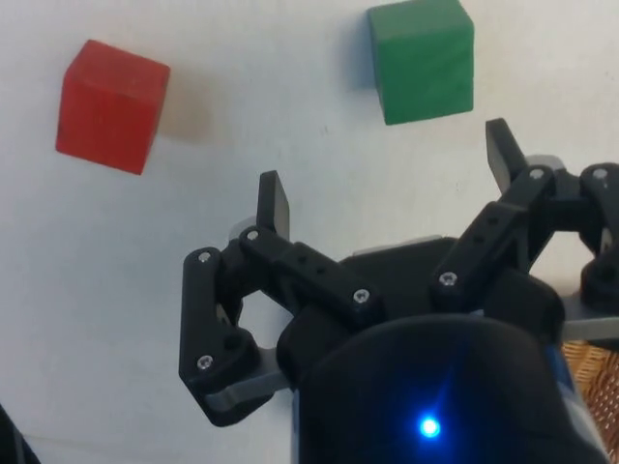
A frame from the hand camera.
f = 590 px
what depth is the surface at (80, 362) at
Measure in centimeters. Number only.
53.0
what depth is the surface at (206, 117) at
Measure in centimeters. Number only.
38.1
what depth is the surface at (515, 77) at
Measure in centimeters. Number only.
36.8
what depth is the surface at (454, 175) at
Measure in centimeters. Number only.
41.2
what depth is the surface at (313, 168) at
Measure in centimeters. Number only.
40.6
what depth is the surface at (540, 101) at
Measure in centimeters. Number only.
37.8
